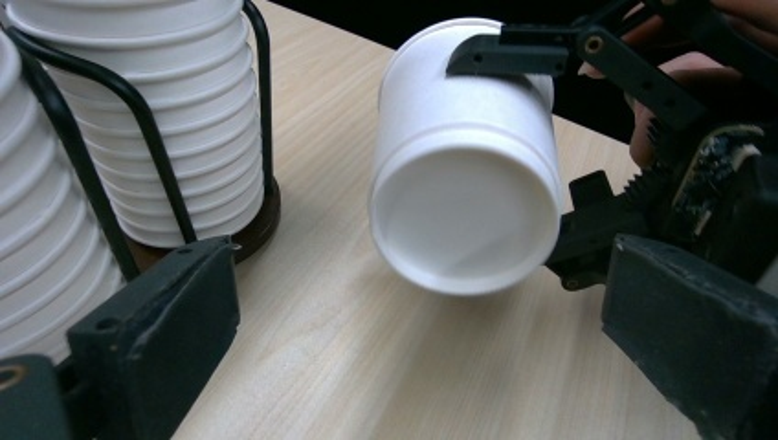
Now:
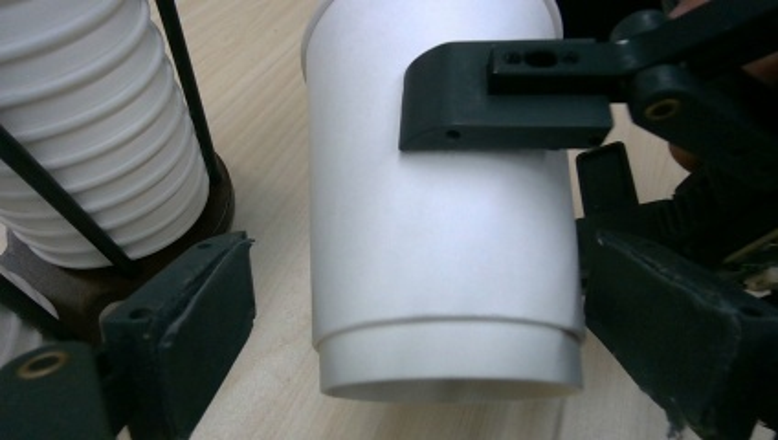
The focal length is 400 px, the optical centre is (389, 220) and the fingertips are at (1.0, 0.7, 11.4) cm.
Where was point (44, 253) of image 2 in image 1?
[133, 231]
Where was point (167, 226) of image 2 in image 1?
[231, 220]
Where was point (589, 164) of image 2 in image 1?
[579, 186]
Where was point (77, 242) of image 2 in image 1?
[167, 223]
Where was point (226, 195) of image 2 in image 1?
[275, 205]
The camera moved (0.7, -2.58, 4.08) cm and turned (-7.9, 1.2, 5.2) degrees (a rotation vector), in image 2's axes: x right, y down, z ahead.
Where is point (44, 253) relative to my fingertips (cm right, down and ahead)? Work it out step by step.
Same point in image 1: (133, 231)
Lens distortion: small
With the camera's turn undone = (133, 231) rotated by (7.9, -1.2, -5.2) degrees = (120, 200)
Disparity in x = 120 - 44 = 76 px
Pixels from centre = 120 - 389 = -269 px
Depth = (focal length * move right - pixels from centre * move ahead) / disparity = (400 * 0.7 - (-269) * 4.08) / 76 = (280 - (-1097.52)) / 76 = 1377.52 / 76 = 18.1 cm
Right of the camera: about -15.8 cm
Down from the camera: about 1.5 cm
Offset = (right, down, depth) - fingertips = (-15.8, 1.5, 18.1) - (1.0, 0.7, 11.4) = (-16.8, 0.8, 6.7) cm
Is that point where the fingertips would close? no
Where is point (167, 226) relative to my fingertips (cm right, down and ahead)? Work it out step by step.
Same point in image 1: (231, 220)
Lens distortion: small
With the camera's turn undone = (231, 220) rotated by (7.9, -1.2, -5.2) degrees = (218, 179)
Disparity in x = 218 - 167 = 51 px
Pixels from centre = 218 - 389 = -171 px
Depth = (focal length * move right - pixels from centre * move ahead) / disparity = (400 * 0.7 - (-171) * 4.08) / 51 = (280 - (-697.68)) / 51 = 977.68 / 51 = 19.2 cm
Right of the camera = (x - centre x) * depth / focal length = (167 - 389) * 19.2 / 400 = -10.7 cm
Down from the camera = (y - centre y) * depth / focal length = (226 - 220) * 19.2 / 400 = 0.3 cm
Offset = (right, down, depth) - fingertips = (-10.7, 0.3, 19.2) - (1.0, 0.7, 11.4) = (-11.7, -0.4, 7.8) cm
Is that point where the fingertips would close? no
